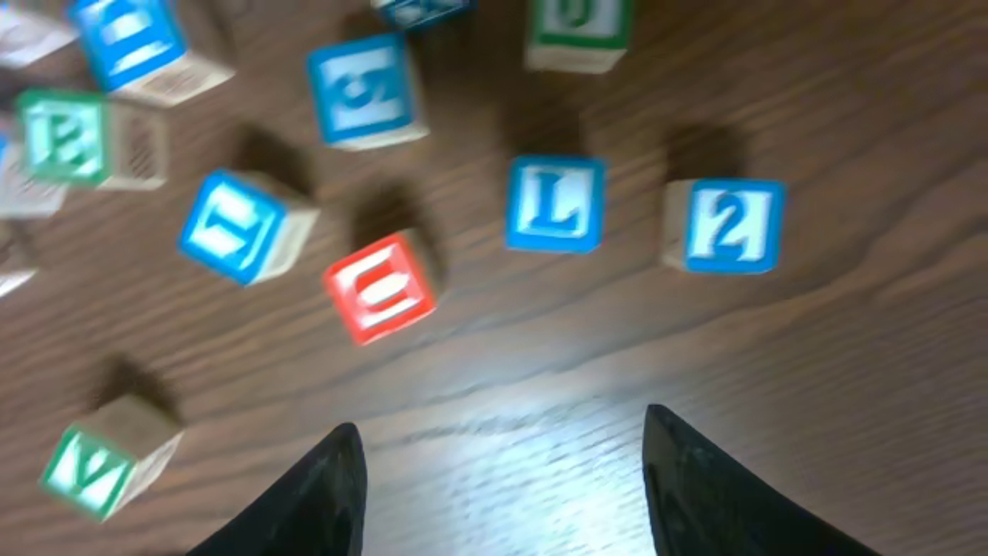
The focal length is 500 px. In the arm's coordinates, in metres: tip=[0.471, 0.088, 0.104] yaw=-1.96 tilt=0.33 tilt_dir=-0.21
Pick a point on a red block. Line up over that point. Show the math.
Red block: at (378, 283)
Going straight down, the gripper lands at: (506, 333)
Gap right in the image ≈ -0.043 m
Gap up in the image ≈ 0.023 m
Image right, in the arm's axes = (cos(yaw), sin(yaw)) = (cos(-1.96), sin(-1.96)) = (-0.379, -0.925)
Image up, in the arm's axes = (-sin(yaw), cos(yaw)) = (0.925, -0.379)
Move = gap right · image right + gap up · image up = -0.043 · (-0.379, -0.925) + 0.023 · (0.925, -0.379) = (0.038, 0.031) m
New position = tip + move = (0.471, 0.088) + (0.038, 0.031) = (0.509, 0.119) m
Length of the move = √(0.038² + 0.031²) = 0.049 m
Lined up to begin with (within 0.02 m)? 0.049 ≥ 0.02, so no
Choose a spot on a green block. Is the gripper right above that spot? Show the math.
Green block: at (64, 116)
Going straight down, the gripper lands at: (506, 333)
Gap right in the image ≈ -0.151 m
Gap up in the image ≈ 0.079 m
Image right, in the arm's axes = (cos(yaw), sin(yaw)) = (cos(-1.96), sin(-1.96)) = (-0.379, -0.925)
Image up, in the arm's axes = (-sin(yaw), cos(yaw)) = (0.925, -0.379)
Move = gap right · image right + gap up · image up = -0.151 · (-0.379, -0.925) + 0.079 · (0.925, -0.379) = (0.130, 0.110) m
New position = tip + move = (0.471, 0.088) + (0.130, 0.110) = (0.601, 0.198) m
Length of the move = √(0.130² + 0.110²) = 0.170 m
Lined up (within 0.02 m)? 0.170 ≥ 0.02, so no
